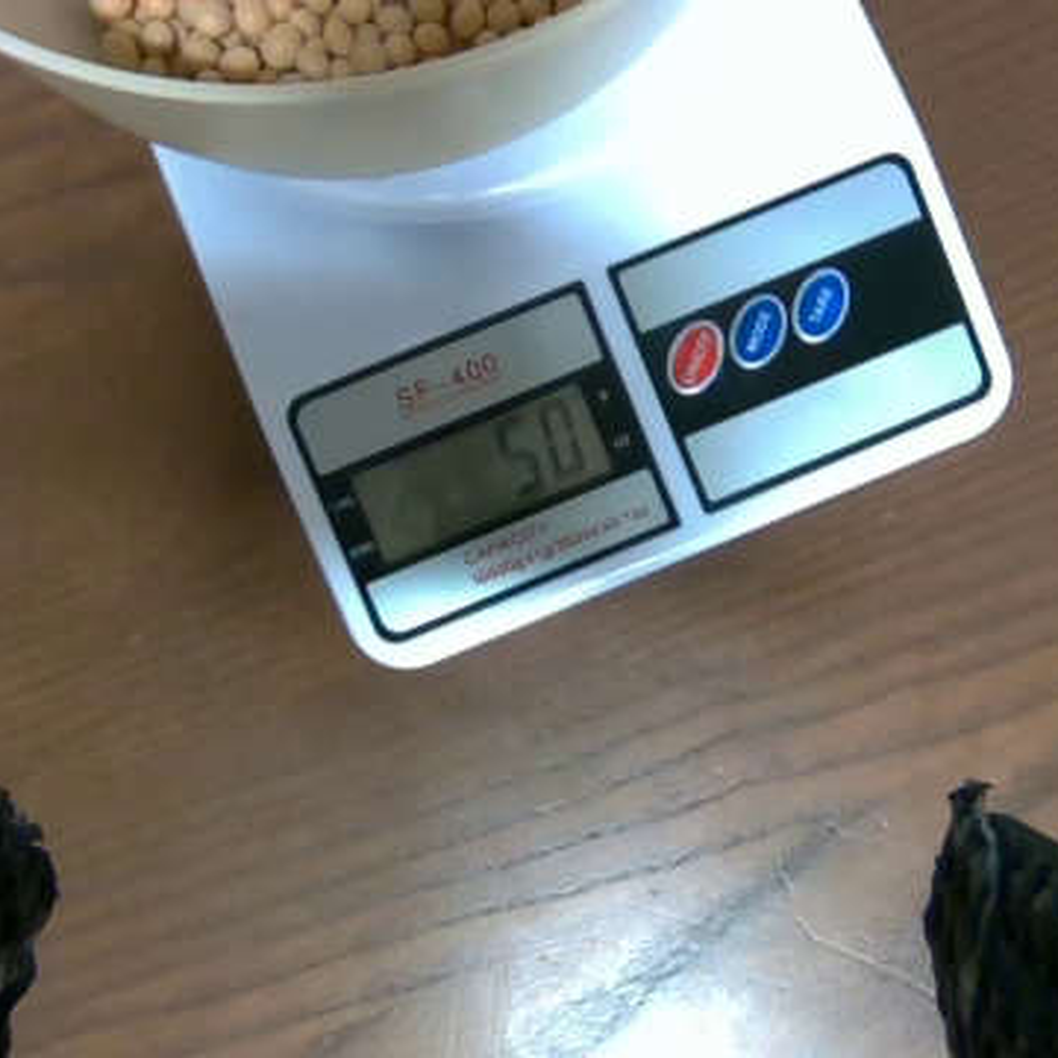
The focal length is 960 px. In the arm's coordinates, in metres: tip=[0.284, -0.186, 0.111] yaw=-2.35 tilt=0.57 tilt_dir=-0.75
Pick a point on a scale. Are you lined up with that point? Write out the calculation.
Scale: at (615, 336)
Spot straight below the gripper: (500, 740)
Gap right in the picture: about 0.024 m
Gap up in the picture: about 0.085 m
Picture right, in the arm's axes = (cos(yaw), sin(yaw)) = (cos(-2.35), sin(-2.35)) = (-0.703, -0.711)
Picture up, in the arm's axes = (-sin(yaw), cos(yaw)) = (0.711, -0.703)
Move = gap right * picture right + gap up * picture up = 0.024 * (-0.703, -0.711) + 0.085 * (0.711, -0.703) = (0.044, -0.077) m
Target = tip + move = (0.284, -0.186) + (0.044, -0.077) = (0.328, -0.263) m
Distance to move = sqrt(0.044^2 + (-0.077)^2) = 0.089 m
Lined up (within 0.02 m)? 0.089 >= 0.02, so no
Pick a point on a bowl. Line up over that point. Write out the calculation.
Bowl: at (412, 119)
Spot straight below the gripper: (500, 740)
Gap right in the picture: about -0.011 m
Gap up in the picture: about 0.094 m
Picture right, in the arm's axes = (cos(yaw), sin(yaw)) = (cos(-2.35), sin(-2.35)) = (-0.703, -0.711)
Picture up, in the arm's axes = (-sin(yaw), cos(yaw)) = (0.711, -0.703)
Move = gap right * picture right + gap up * picture up = -0.011 * (-0.703, -0.711) + 0.094 * (0.711, -0.703) = (0.075, -0.058) m
Target = tip + move = (0.284, -0.186) + (0.075, -0.058) = (0.359, -0.244) m
Distance to move = sqrt(0.075^2 + (-0.058)^2) = 0.095 m
Already lined up (within 0.02 m)? 0.095 >= 0.02, so no
